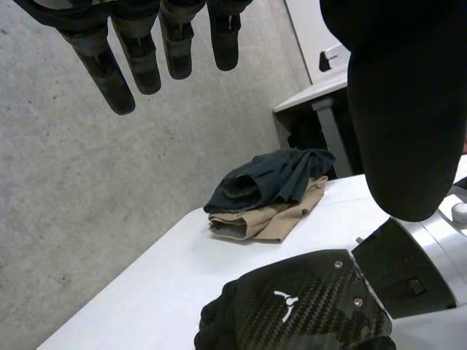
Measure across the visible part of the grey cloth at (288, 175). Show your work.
Actual span ≈ 26.4 cm
Endpoints: (216, 187), (328, 170)
Span in the image = sqrt((328 - 216)^2 + (187 - 170)^2) = 113 px
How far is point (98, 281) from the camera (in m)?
0.663
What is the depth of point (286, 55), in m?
2.189
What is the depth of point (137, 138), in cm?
84.4
